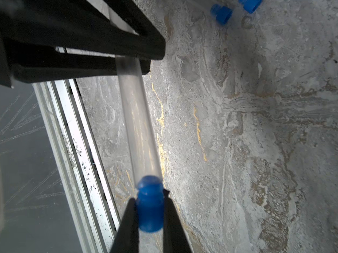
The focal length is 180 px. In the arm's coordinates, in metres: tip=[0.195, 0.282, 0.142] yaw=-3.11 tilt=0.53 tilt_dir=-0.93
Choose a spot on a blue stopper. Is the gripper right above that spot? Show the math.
Blue stopper: at (150, 211)
Where the gripper would land: (156, 210)
Error right in the picture: about 0.001 m
Error up in the picture: about 0.007 m
Picture right, in the arm's axes = (cos(yaw), sin(yaw)) = (cos(-3.11), sin(-3.11)) = (-1.000, -0.032)
Picture up, in the arm's axes = (-sin(yaw), cos(yaw)) = (0.032, -1.000)
Move = error right * picture right + error up * picture up = 0.001 * (-1.000, -0.032) + 0.007 * (0.032, -1.000) = (-0.001, -0.007) m
New position = tip + move = (0.195, 0.282) + (-0.001, -0.007) = (0.194, 0.275) m
Distance to move = sqrt((-0.001)^2 + (-0.007)^2) = 0.007 m
Lined up (within 0.02 m)? 0.007 < 0.02, so yes
